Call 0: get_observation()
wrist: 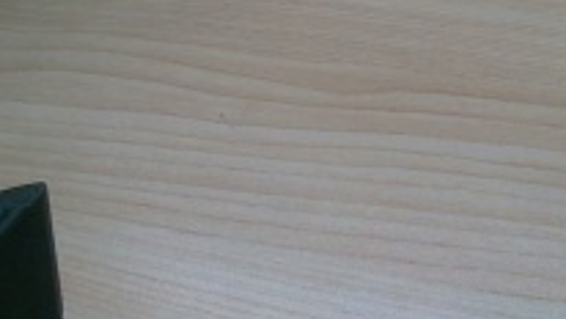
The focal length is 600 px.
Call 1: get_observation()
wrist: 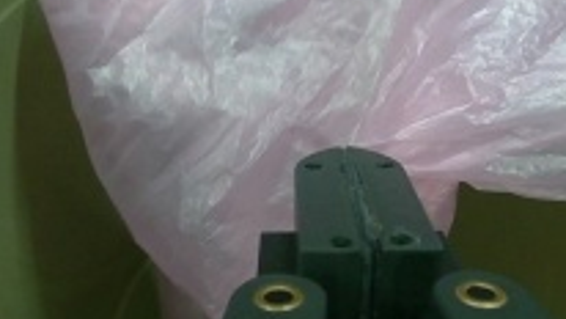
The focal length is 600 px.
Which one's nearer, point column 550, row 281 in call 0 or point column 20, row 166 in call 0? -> point column 550, row 281 in call 0
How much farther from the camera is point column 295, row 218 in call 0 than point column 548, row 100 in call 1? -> 0.027 metres
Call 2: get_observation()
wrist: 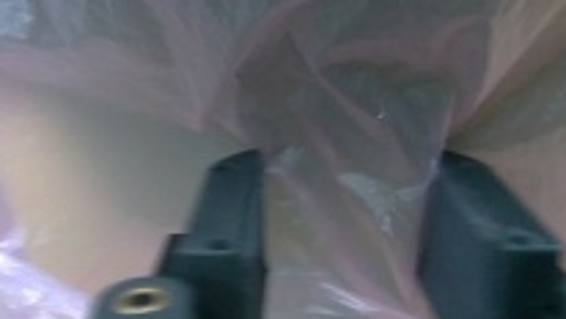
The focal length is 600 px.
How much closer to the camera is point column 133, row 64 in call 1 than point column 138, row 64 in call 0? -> 0.055 metres
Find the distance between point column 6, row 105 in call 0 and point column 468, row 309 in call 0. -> 0.162 metres
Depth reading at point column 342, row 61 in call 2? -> 0.088 metres
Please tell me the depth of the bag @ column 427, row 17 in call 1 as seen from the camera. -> 0.159 metres
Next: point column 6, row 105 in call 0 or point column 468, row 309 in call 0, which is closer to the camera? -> point column 468, row 309 in call 0
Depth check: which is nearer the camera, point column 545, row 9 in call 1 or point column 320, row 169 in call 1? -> point column 320, row 169 in call 1
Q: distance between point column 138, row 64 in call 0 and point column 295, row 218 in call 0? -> 0.094 metres
